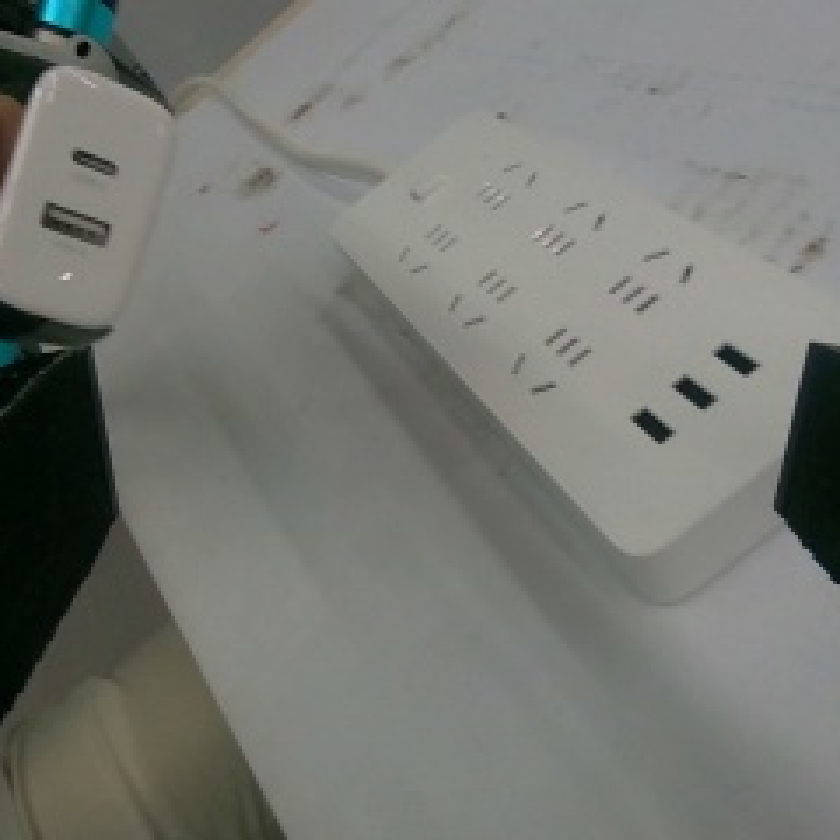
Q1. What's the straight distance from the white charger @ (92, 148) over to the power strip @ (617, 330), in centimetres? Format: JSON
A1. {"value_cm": 15.1}

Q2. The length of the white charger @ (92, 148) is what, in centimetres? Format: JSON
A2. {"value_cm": 4.7}

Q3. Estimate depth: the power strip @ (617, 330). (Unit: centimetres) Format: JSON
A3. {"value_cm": 22.5}

